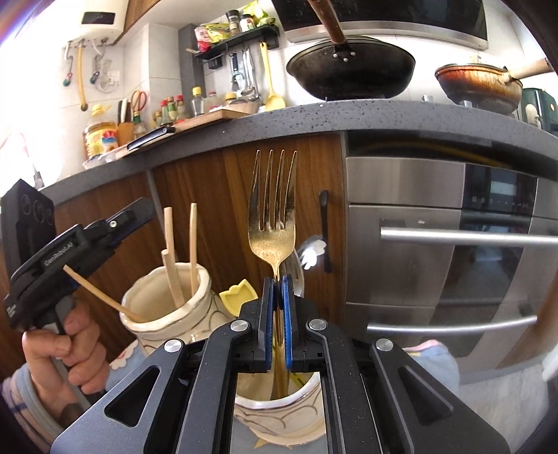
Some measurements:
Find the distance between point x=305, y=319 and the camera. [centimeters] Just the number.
8.8
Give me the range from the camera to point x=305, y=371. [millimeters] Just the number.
66
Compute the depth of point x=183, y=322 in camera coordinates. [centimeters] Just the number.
12.1
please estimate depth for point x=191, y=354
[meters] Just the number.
0.069
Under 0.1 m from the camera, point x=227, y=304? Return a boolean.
false
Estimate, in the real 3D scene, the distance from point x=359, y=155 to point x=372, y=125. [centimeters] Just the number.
6.2
